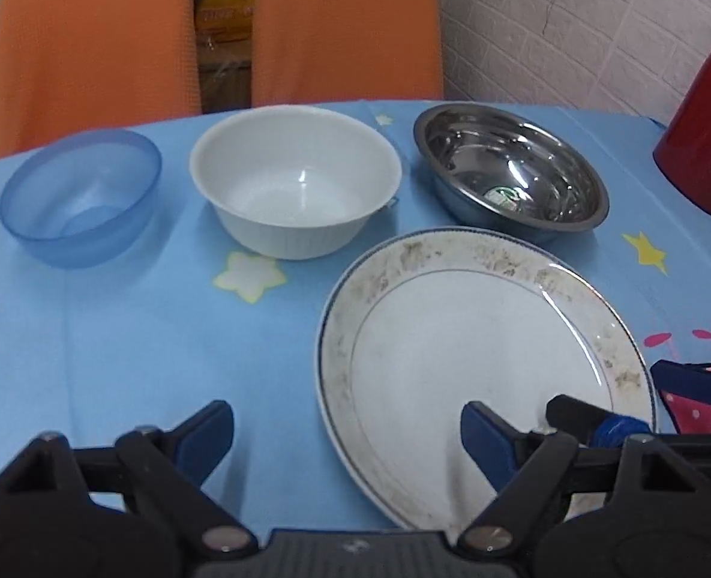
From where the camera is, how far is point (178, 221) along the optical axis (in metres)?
0.26

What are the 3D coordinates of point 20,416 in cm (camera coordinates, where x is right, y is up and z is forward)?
(-16.0, -5.9, 16.3)

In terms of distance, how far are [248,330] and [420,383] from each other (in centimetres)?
8.8

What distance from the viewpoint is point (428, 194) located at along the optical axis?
308mm

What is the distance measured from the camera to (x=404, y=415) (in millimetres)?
201

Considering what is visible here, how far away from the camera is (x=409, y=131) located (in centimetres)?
36.3

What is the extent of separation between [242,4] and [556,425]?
1.09m

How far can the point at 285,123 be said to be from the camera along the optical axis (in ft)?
0.88

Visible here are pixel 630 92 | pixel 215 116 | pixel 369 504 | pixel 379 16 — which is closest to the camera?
pixel 369 504

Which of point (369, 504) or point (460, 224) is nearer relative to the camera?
point (369, 504)

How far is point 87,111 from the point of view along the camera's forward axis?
1.982 ft

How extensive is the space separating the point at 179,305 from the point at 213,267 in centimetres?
3.1

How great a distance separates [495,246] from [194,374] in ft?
0.58

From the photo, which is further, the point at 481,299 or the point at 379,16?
the point at 379,16

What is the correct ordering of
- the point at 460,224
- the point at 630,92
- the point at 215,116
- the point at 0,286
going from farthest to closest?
the point at 630,92 → the point at 215,116 → the point at 460,224 → the point at 0,286

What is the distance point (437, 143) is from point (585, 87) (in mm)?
548

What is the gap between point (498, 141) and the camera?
1.049 ft

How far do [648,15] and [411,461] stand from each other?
2.365ft

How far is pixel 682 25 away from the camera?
43.4cm

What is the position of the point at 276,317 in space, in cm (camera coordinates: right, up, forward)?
(-4.0, -1.4, 22.6)

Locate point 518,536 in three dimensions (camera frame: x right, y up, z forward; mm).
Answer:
(26, -39, 60)

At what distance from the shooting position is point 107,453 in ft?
0.28
